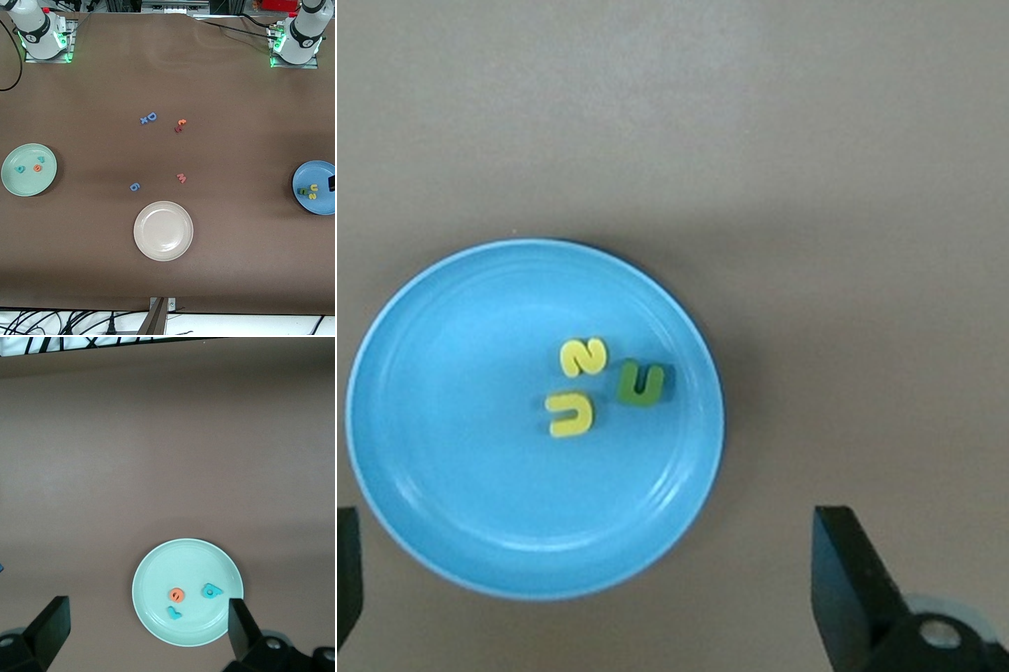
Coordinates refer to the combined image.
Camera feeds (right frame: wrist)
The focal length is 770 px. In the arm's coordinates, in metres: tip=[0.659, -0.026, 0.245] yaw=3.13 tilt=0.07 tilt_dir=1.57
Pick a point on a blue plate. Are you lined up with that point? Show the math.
Blue plate: pixel (444, 473)
Going straight down, the gripper lands at: (618, 282)
Error right in the image ≈ -0.098 m
Error up in the image ≈ -0.107 m
Image right, in the arm's axes = (cos(yaw), sin(yaw)) = (cos(3.13), sin(3.13)) = (-1.000, 0.012)
Image up, in the arm's axes = (-sin(yaw), cos(yaw)) = (-0.012, -1.000)
Move = error right · image right + error up · image up = -0.098 · (-1.000, 0.012) + (-0.107) · (-0.012, -1.000) = (0.099, 0.106) m
Target = tip + move = (0.659, -0.026) + (0.099, 0.106) = (0.758, 0.080) m
Distance to move = √(0.099² + 0.106²) = 0.145 m
Lined up (within 0.02 m)? 0.145 ≥ 0.02, so no
